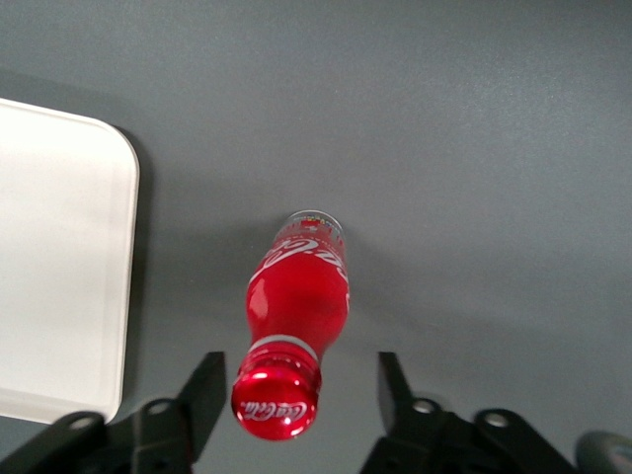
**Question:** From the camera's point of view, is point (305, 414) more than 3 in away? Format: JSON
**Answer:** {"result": true}

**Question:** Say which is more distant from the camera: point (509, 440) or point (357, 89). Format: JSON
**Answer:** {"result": "point (357, 89)"}

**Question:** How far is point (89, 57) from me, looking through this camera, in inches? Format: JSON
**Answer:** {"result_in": 10.4}

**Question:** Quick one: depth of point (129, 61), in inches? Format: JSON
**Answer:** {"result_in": 10.4}

